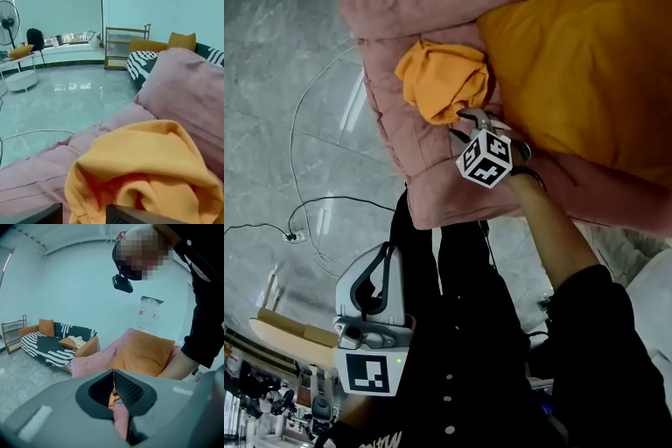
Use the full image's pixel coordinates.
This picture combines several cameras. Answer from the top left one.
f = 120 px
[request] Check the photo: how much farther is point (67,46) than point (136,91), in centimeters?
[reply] It's 73 cm farther away.
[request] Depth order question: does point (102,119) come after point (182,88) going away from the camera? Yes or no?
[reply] yes
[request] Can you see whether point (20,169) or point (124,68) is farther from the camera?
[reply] Point (124,68) is farther.
